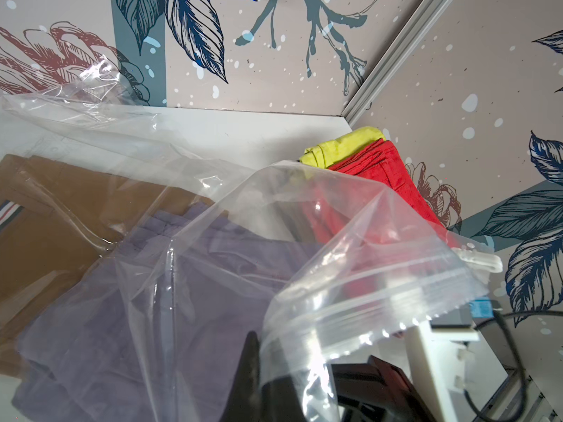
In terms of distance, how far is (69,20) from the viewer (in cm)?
34.4

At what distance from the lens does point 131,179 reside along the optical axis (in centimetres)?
36.1

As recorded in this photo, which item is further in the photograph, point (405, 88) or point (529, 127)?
point (405, 88)

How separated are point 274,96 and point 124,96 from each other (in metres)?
0.368

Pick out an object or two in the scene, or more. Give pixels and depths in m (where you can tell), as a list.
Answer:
- vacuum bag (362, 292)
- mustard-brown trousers (15, 238): 0.257 m

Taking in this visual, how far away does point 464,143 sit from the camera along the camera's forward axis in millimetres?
587

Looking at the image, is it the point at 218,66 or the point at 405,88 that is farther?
the point at 405,88

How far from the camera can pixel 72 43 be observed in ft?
1.197

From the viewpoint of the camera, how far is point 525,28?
1.581ft

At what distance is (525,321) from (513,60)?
1.643 ft

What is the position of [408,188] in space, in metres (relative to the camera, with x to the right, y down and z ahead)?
(0.228, -0.039, 0.453)

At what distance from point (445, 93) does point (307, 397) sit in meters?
0.722

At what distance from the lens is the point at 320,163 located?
1.375 feet

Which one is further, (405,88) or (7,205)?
(405,88)

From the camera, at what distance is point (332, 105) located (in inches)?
30.85

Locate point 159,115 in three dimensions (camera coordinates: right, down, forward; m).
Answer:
(-0.256, -0.186, 0.467)

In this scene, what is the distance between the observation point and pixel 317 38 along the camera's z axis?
57.6 centimetres

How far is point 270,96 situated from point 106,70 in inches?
14.88
